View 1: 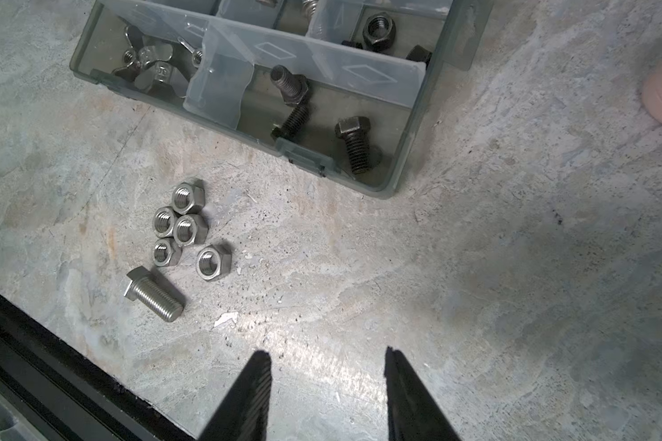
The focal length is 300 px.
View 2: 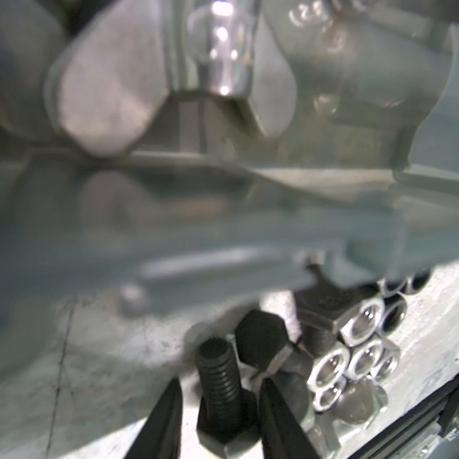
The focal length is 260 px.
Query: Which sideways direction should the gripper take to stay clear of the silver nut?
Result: left
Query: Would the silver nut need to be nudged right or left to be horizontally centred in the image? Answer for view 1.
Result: right
